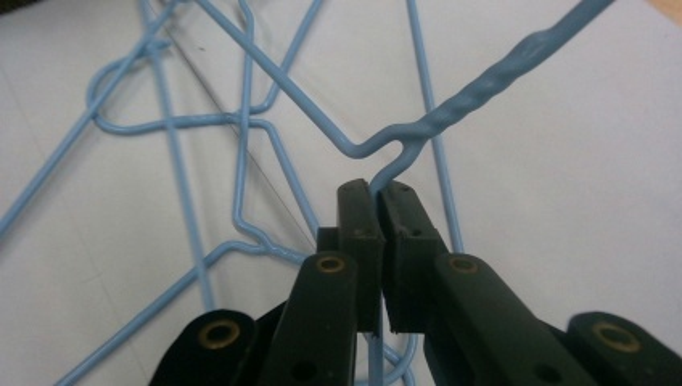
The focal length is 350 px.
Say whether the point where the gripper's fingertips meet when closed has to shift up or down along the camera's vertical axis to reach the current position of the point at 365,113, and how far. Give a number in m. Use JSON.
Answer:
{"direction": "up", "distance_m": 0.053}

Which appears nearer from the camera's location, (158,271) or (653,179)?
(158,271)

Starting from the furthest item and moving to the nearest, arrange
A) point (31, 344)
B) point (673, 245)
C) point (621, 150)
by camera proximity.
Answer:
1. point (621, 150)
2. point (673, 245)
3. point (31, 344)

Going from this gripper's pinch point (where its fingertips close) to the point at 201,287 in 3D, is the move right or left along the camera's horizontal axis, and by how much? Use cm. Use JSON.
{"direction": "left", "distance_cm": 7.5}

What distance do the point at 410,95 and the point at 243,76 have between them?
4.01 inches

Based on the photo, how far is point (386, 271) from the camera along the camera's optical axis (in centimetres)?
8.2

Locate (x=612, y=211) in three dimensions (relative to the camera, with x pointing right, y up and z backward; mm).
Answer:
(151, -11, -192)

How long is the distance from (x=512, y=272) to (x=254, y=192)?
0.139m

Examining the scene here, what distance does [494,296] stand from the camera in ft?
0.201

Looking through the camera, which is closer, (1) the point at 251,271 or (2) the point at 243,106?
(1) the point at 251,271

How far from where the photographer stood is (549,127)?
21.0cm

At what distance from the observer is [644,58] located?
23.4 cm

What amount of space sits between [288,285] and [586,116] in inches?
8.06

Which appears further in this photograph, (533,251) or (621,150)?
(621,150)

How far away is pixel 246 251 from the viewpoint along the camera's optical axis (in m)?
0.172

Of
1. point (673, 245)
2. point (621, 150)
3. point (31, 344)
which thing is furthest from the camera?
point (621, 150)

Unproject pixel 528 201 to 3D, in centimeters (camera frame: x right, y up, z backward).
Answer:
(10.4, -0.5, -19.2)

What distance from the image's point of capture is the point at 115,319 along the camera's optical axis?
159 millimetres

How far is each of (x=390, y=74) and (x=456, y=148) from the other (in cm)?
6.2

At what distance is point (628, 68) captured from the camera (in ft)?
0.756

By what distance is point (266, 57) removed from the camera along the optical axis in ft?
0.707

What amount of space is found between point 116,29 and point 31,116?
0.237 feet

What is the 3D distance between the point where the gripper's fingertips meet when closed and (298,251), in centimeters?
7.3

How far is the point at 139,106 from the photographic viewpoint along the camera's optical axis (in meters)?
0.199

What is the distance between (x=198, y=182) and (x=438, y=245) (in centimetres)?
14.6

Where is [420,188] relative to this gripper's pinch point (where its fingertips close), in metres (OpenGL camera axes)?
(0.035, 0.008, -0.079)

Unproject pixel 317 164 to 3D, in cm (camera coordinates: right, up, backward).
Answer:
(-1.2, 1.5, -19.3)
